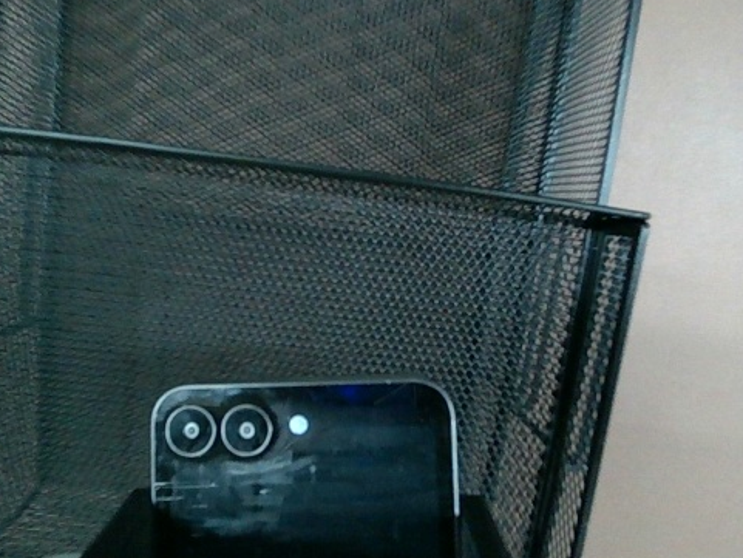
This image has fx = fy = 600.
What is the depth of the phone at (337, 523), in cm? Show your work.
Real size ≈ 7.0 cm
Endpoints: (158, 523), (456, 523)
Size in the image = 456 - 158 = 298 px
Distance from the camera = focal length · real size / size in the image = 600 · 7.0 / 298 = 14.1 cm
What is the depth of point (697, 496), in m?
0.361
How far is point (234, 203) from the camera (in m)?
0.310
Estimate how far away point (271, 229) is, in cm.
31.2
